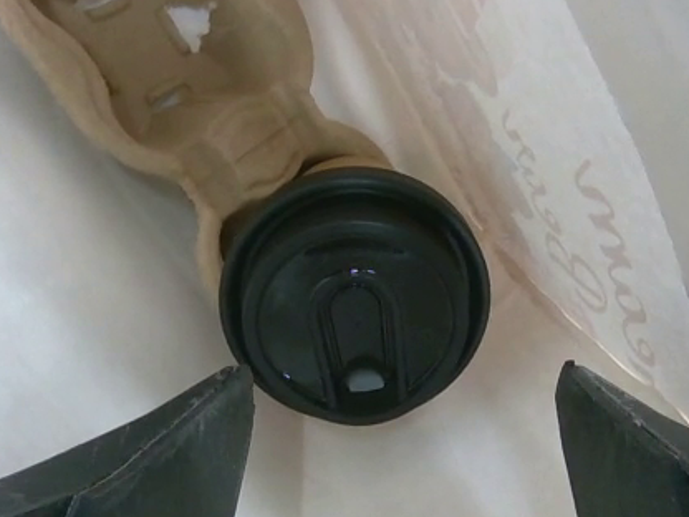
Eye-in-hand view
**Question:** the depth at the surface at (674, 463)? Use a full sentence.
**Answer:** From where the picture was taken, the surface at (674, 463) is about 8.2 cm away.

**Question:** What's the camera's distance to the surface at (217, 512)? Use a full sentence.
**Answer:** Along the camera's viewing axis, the surface at (217, 512) is 12.3 cm out.

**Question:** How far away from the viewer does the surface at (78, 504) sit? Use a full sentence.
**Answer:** Measured from the camera, the surface at (78, 504) is 7.4 cm away.

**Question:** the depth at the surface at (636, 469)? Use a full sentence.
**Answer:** Seen from the camera, the surface at (636, 469) lies at a depth of 9.2 cm.

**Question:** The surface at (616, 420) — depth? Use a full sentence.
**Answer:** The surface at (616, 420) sits 10.2 cm from the camera.

